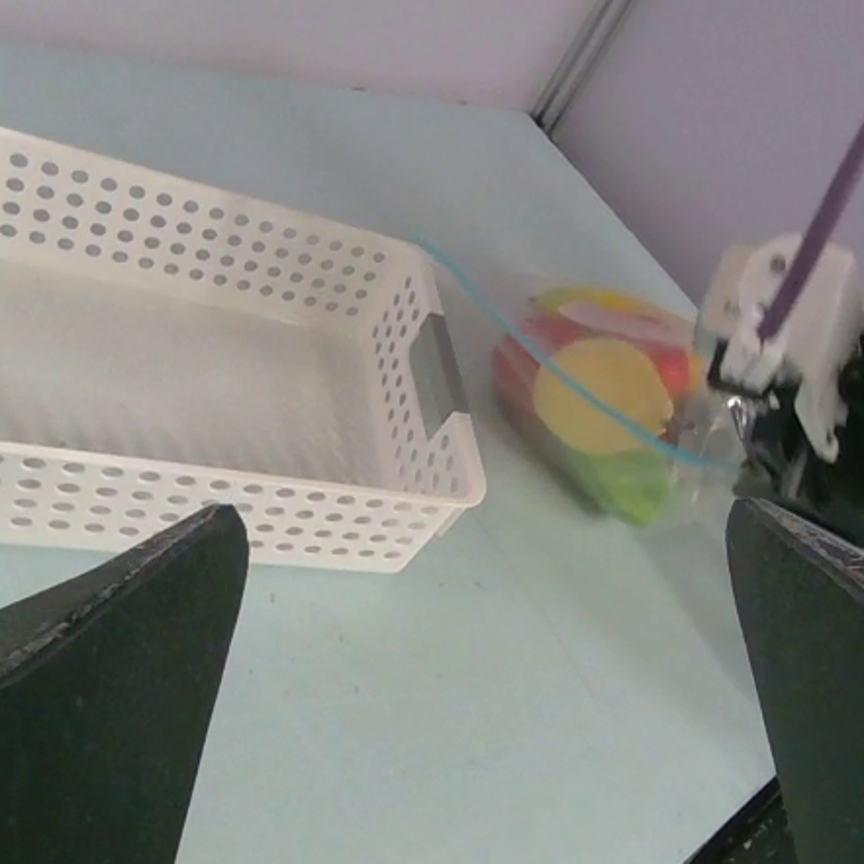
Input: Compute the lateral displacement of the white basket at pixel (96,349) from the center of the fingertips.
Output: left: 22.2 cm
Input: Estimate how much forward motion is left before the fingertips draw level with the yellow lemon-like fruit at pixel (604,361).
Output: roughly 29.3 cm
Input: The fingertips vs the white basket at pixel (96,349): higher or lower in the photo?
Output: lower
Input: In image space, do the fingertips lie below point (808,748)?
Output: no
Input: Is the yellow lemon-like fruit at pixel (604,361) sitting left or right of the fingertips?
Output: right
